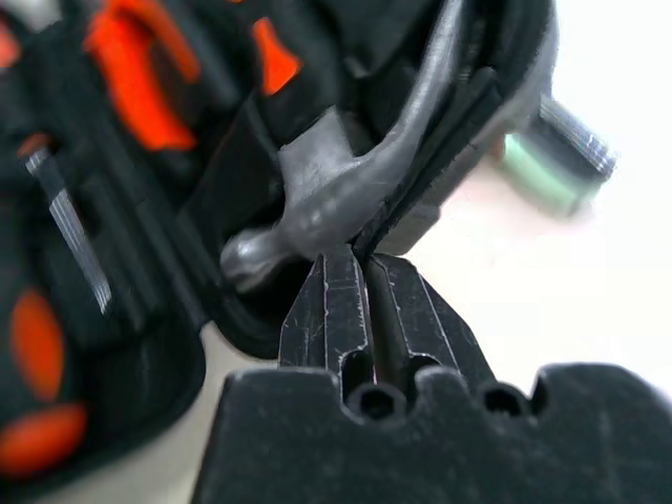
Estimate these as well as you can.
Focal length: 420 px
1. If you stretched a string from the spot at pixel x=137, y=154 straight to the spot at pixel x=62, y=229, how long would it be (meters)?
0.045
2. At what distance from the camera does the spot at pixel x=137, y=154 appear (meters)?
0.182
3. Which of the two, the spot at pixel x=140, y=149 or the spot at pixel x=651, y=373, is further from the camera?
spot at pixel x=651, y=373
4. Is the spot at pixel x=65, y=340 more distant from the camera than 0.24 meters? Yes or no?
no
5. So how far away from us is the spot at pixel x=62, y=229 in this picture (meters)?
0.157
